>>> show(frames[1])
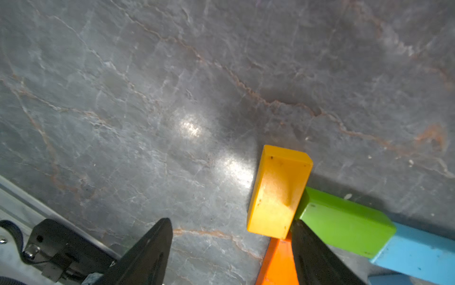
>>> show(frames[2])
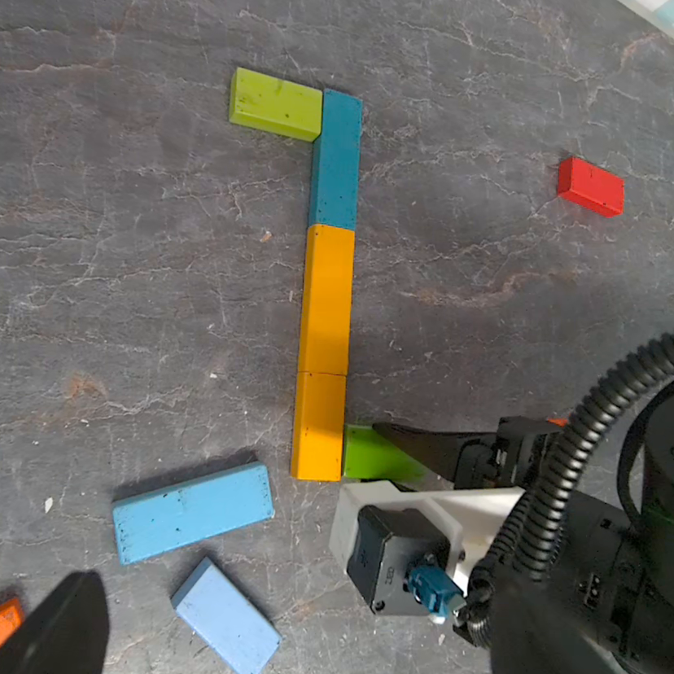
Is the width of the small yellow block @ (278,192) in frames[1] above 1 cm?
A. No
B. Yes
B

